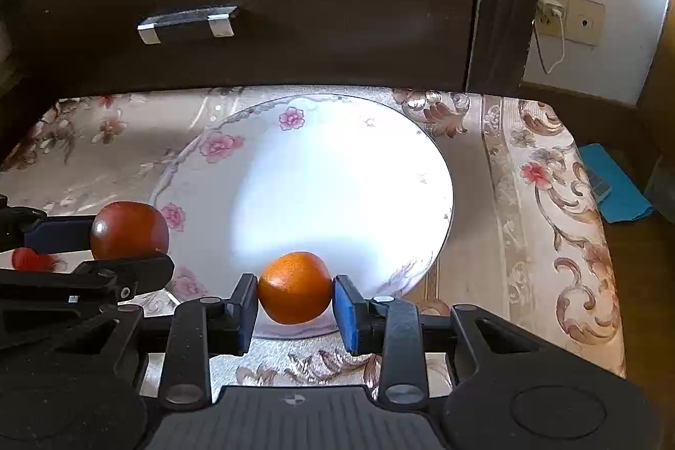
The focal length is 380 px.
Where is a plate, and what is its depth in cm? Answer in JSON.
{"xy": [346, 160], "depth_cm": 26.0}
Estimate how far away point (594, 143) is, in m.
0.638
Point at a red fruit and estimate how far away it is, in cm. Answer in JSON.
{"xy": [26, 259], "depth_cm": 22.8}
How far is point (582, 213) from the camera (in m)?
0.204
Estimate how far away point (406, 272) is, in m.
0.176
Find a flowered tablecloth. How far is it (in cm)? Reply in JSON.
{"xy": [548, 241], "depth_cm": 19.8}
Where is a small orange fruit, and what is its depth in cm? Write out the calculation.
Pixel: (295, 287)
Endpoints: (281, 256), (308, 321)
Span in the image = √((308 − 281)² + (321 − 256)²) = 70 px
Actual span ≈ 2.7 cm
Distance = focal length × actual span / span in the image = 380 × 2.7 / 70 = 14.7 cm
